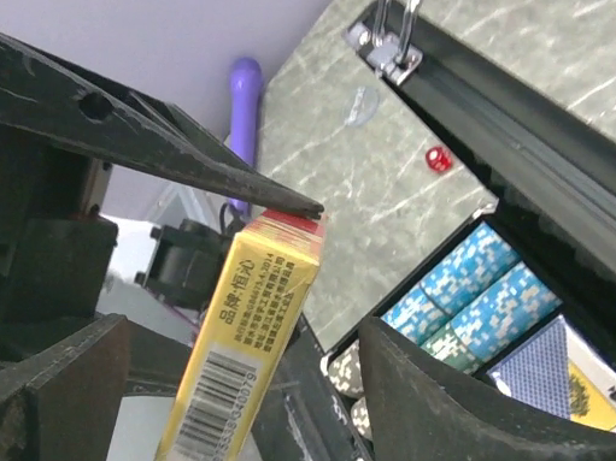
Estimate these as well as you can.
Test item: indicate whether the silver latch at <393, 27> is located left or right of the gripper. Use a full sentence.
The side of the gripper that the silver latch at <393, 27> is on is the right.

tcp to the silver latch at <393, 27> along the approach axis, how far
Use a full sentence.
The forward distance from the fingertips along the tool axis to the silver latch at <393, 27> is 5.4 inches.

